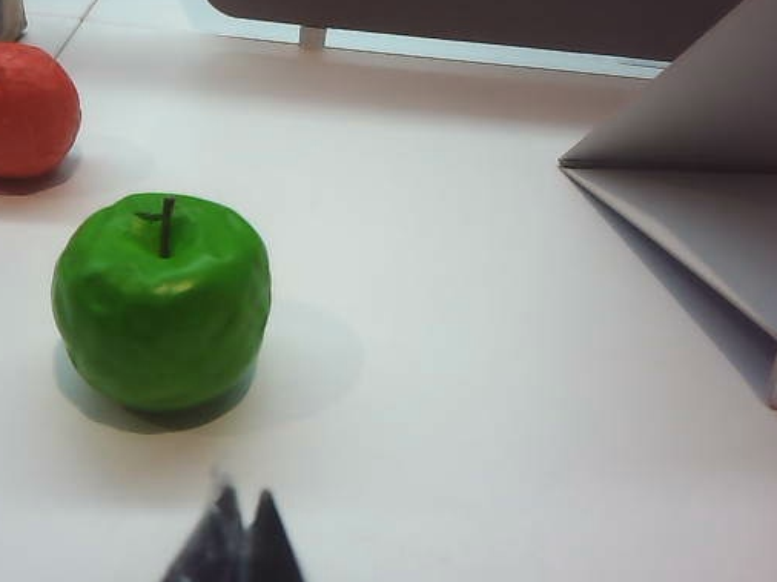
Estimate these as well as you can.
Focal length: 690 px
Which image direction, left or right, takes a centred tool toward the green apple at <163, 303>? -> Left
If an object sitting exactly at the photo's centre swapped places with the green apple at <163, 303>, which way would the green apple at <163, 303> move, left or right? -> Right
